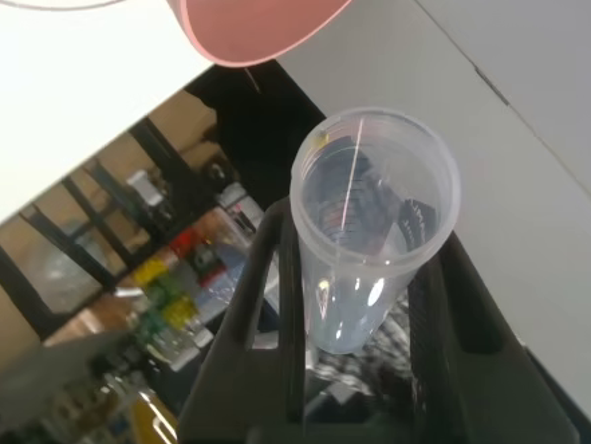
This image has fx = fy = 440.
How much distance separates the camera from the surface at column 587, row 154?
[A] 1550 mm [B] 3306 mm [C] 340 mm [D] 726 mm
C

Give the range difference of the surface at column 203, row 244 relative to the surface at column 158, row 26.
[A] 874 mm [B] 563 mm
B

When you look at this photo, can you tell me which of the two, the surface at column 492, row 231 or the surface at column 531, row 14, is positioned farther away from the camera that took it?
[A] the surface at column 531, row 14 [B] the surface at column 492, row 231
B

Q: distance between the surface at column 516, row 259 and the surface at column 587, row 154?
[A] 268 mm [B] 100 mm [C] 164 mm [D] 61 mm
C

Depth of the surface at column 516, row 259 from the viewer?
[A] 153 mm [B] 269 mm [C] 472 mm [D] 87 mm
C

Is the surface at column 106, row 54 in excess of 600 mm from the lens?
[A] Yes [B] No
B

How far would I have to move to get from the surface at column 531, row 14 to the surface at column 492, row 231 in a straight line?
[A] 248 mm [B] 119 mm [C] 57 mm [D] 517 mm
A

